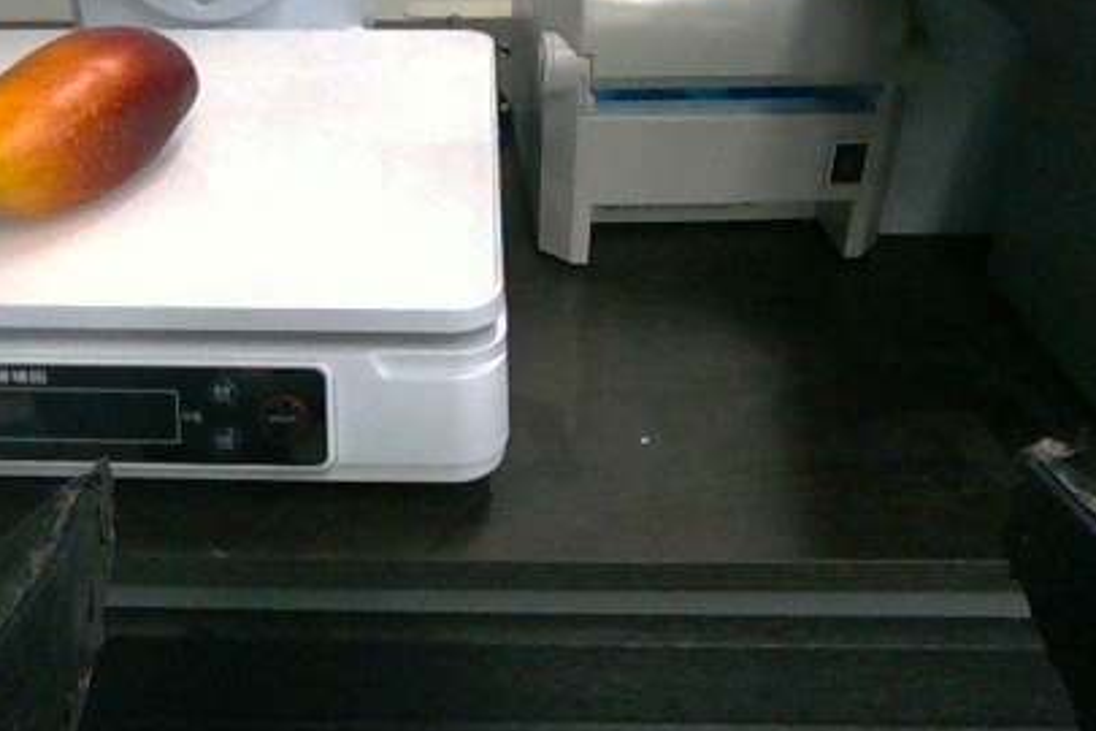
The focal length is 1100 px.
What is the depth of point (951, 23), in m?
0.506
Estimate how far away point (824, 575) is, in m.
0.393
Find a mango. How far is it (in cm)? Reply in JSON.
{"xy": [58, 117], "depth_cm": 39.6}
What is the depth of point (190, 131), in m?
0.491
